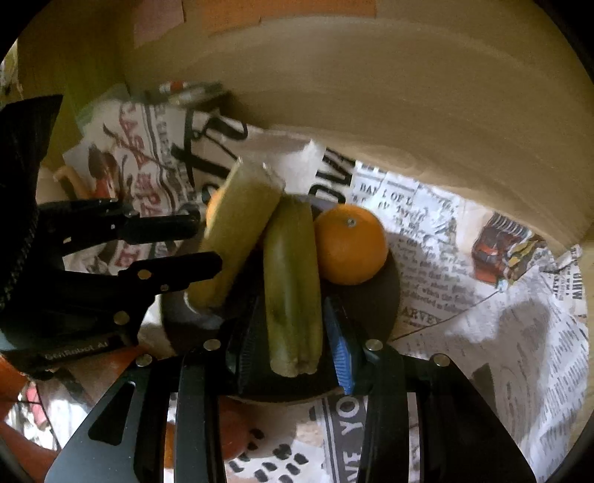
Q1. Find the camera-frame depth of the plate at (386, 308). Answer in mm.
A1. 152 millimetres

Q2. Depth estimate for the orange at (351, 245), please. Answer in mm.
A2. 151 millimetres

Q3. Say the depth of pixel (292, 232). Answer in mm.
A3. 143 millimetres

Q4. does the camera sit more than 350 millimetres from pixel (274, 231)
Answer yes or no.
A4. no

